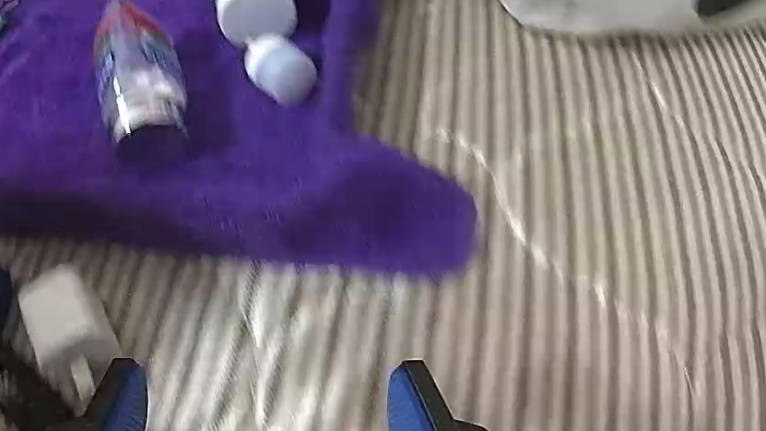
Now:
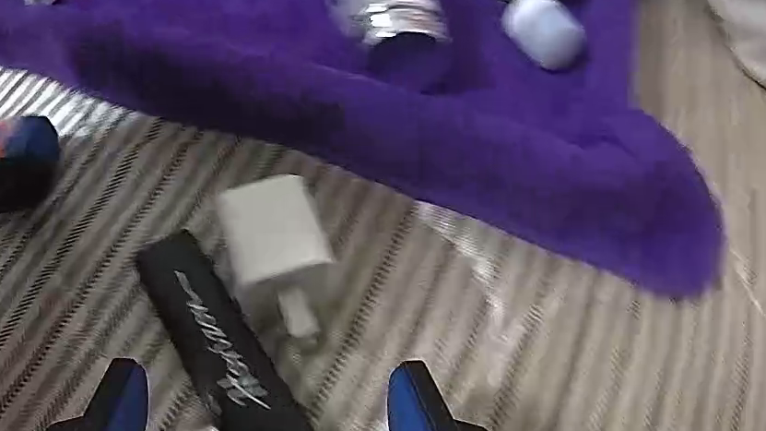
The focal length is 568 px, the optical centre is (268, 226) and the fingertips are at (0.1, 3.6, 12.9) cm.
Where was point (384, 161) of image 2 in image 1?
[141, 234]
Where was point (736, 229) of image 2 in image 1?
[509, 193]
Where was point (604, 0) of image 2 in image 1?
[334, 21]
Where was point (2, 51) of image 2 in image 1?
out of view
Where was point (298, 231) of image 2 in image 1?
[72, 310]
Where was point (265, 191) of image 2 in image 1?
[46, 285]
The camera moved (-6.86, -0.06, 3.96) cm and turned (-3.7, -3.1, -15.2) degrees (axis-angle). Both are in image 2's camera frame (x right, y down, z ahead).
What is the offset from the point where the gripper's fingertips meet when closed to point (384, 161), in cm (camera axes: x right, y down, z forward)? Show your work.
Match in image 1: (141, 234)
Lens distortion: small
Corrected for the turn = (141, 234) rotated by (3.7, 3.1, 15.2) degrees = (179, 168)
Parallax in x = 179 - 384 = -205 px
Pixels from centre = 179 - 268 = -89 px
Depth = (focal length × move right - pixels from centre × move ahead) / parallax = (568 × (-6.86) - (-89) × 3.96) / (-205) = (-3896.48 - (-352.44)) / (-205) = -3544.04 / (-205) = 17.3 cm
Right of the camera = (x - centre x) × depth / focal length = (384 - 268) × 17.3 / 568 = 3.5 cm
Down from the camera = (y - centre y) × depth / focal length = (161 - 226) × 17.3 / 568 = -2.0 cm
From the fingertips = (right, down, depth) - fingertips = (3.5, -2.0, 17.3) - (0.1, 3.6, 12.9) = (3.4, -5.6, 4.4) cm
Between the fingers? no
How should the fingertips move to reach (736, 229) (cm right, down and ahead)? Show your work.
Match in image 1: (509, 193)
Lens distortion: too large to triangulate
Depth by eye ≈ 15.5 cm
Right of the camera ≈ 17.1 cm
Down from the camera ≈ 0.1 cm
From the fingertips = (right, down, depth) - fingertips = (17.1, 0.1, 15.5) - (0.1, 3.6, 12.9) = (17.0, -3.5, 2.6) cm
Between the fingers? no
